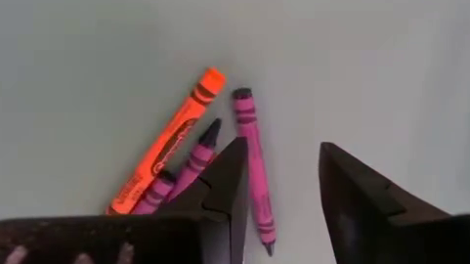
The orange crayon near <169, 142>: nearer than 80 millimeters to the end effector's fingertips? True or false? true
